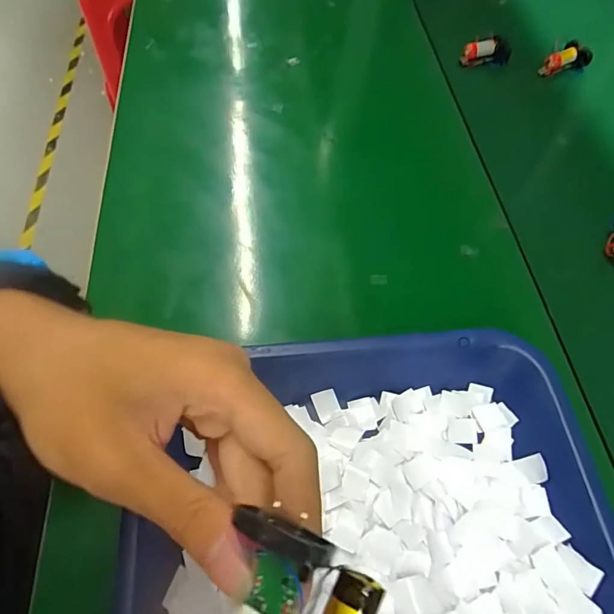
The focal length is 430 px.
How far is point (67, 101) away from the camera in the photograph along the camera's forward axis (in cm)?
165.9

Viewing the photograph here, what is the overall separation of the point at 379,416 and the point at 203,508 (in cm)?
15.4

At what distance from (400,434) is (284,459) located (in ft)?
0.48

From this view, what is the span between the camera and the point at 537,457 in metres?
0.26

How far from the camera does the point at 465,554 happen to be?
0.767ft

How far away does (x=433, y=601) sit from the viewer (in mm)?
215

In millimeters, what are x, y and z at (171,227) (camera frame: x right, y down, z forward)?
(-111, -65, 357)

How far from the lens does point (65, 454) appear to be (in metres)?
0.14

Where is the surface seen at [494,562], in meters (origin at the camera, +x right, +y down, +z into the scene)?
(0.100, 0.136, 0.231)

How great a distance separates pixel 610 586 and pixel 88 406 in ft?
0.83

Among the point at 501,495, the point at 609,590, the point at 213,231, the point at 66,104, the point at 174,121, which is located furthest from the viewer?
the point at 66,104

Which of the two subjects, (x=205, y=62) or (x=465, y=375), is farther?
(x=205, y=62)

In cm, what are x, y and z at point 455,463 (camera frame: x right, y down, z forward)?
(8.9, 9.4, 26.0)

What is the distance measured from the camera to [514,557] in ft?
0.76

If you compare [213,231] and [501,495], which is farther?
[213,231]

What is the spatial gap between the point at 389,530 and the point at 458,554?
0.04 metres

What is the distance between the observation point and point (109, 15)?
1228 mm

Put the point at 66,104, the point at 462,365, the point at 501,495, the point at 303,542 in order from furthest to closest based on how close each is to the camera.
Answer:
the point at 66,104, the point at 462,365, the point at 501,495, the point at 303,542

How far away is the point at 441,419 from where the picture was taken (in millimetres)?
277

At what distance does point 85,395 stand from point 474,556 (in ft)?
0.70

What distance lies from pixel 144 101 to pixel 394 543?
42.8 centimetres

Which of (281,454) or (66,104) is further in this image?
(66,104)

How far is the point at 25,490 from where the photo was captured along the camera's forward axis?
0.27 m
